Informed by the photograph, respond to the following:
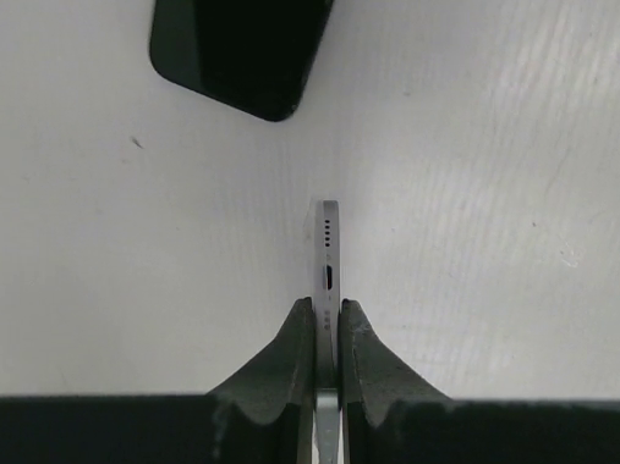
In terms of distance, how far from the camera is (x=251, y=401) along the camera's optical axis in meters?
0.07

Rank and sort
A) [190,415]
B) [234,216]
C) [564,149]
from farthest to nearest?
[234,216] → [564,149] → [190,415]

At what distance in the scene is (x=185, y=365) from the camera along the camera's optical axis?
1.067 ft

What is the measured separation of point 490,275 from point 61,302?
26.9 centimetres

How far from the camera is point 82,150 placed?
0.26m

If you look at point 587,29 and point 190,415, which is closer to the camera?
point 190,415

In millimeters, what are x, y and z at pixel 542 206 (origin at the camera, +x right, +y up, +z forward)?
(114, 12, 229)

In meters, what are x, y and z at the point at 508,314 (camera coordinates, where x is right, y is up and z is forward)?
(0.111, -0.046, 0.260)

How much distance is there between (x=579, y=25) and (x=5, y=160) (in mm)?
295

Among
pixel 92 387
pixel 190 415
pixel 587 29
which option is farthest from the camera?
pixel 92 387

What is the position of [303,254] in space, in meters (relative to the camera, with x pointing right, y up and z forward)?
(-0.003, -0.013, 0.266)

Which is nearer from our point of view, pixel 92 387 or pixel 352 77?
pixel 352 77

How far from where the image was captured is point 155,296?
0.30 m

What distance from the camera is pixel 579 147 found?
0.21 meters

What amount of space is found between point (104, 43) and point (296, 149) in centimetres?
10.3

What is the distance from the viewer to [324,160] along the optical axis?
23.9 cm

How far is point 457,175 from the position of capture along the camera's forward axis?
230 mm

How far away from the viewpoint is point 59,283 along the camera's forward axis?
31.2cm

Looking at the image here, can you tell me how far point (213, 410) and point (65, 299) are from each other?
32.2 cm

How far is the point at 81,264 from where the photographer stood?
0.30 meters

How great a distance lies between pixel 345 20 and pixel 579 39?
97mm

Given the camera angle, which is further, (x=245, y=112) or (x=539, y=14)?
(x=245, y=112)

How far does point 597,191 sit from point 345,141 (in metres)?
0.12
